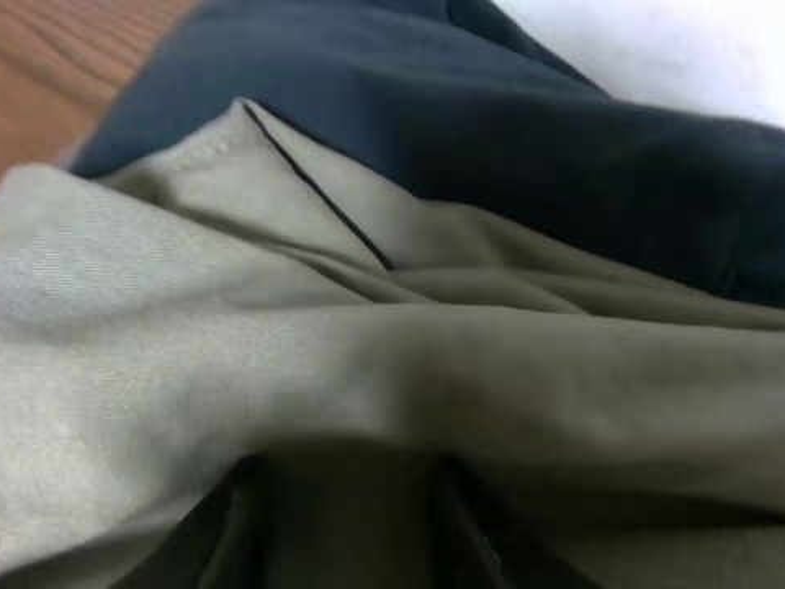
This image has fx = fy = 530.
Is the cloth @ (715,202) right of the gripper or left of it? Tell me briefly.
It's right for the cloth @ (715,202).
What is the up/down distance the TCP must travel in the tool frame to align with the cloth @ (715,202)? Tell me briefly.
Jog 1.6 in up.
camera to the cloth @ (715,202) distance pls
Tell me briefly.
The camera is 4.5 in from the cloth @ (715,202).
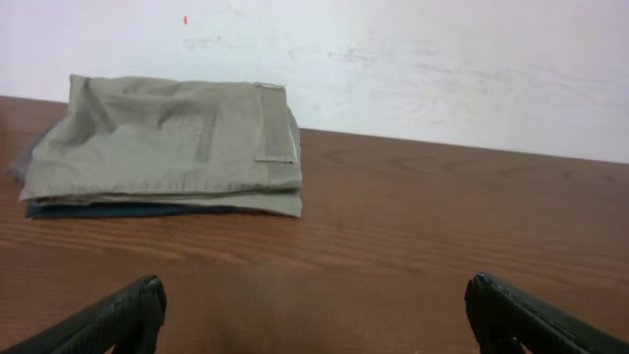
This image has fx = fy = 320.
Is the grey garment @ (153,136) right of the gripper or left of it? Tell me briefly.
It's left for the grey garment @ (153,136).
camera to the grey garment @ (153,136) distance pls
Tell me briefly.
The camera is 14.5 in from the grey garment @ (153,136).
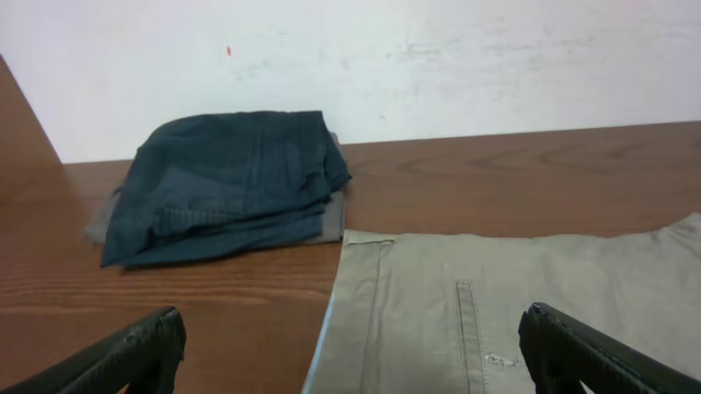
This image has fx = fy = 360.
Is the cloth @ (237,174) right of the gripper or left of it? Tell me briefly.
It's left for the cloth @ (237,174).
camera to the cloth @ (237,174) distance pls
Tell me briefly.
The camera is 16.9 in from the cloth @ (237,174).
